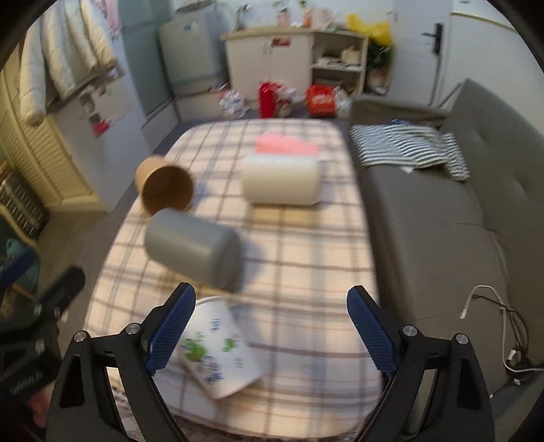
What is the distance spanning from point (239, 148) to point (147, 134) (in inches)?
57.44

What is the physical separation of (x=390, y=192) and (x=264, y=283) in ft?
1.798

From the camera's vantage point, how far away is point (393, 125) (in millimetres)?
754

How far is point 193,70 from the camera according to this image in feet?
4.404

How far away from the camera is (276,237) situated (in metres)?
0.271

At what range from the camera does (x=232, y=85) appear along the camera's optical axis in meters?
1.557

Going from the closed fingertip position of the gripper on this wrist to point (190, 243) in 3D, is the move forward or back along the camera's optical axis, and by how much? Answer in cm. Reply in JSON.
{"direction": "forward", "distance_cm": 6.5}

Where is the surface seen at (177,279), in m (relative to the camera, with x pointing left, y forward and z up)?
(0.120, 0.241, -0.065)

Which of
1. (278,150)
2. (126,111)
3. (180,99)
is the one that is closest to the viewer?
(278,150)

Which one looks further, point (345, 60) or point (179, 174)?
point (345, 60)

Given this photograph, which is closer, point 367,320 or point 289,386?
point 367,320

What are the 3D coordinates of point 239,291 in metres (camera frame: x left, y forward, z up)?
(0.037, 0.229, -0.072)

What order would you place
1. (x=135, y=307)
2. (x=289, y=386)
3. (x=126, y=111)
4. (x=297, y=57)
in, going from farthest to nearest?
(x=297, y=57) → (x=126, y=111) → (x=135, y=307) → (x=289, y=386)

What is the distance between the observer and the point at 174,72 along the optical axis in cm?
134.7

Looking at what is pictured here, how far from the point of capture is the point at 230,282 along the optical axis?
0.236 metres

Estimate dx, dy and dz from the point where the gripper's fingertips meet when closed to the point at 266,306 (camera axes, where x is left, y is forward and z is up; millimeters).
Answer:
(7, 88, -48)

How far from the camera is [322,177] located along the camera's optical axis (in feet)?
1.096

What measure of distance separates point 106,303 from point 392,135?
104.1 centimetres

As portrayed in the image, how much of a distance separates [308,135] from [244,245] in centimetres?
29.4

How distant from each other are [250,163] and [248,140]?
19.9 cm

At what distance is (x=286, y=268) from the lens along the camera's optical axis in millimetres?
243

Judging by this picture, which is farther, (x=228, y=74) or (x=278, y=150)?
(x=228, y=74)

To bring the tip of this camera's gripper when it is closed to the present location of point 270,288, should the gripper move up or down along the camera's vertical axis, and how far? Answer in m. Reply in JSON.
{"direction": "down", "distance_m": 0.031}

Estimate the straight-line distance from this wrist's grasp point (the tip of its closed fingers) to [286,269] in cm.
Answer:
11.5

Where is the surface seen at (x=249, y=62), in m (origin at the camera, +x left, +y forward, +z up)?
(0.197, 1.371, 1.411)

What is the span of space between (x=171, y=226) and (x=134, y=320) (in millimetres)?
137

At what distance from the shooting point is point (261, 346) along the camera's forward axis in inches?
7.51
